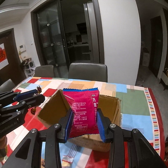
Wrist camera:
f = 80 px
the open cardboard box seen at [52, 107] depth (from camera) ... 0.275 metres.
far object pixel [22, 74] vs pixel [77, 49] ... Pixel [77, 49].
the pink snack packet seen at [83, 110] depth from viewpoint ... 0.100 metres.
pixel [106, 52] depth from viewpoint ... 1.174 metres.
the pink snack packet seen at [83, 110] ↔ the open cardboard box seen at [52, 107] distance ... 0.219 metres.
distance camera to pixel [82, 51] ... 3.305 metres.
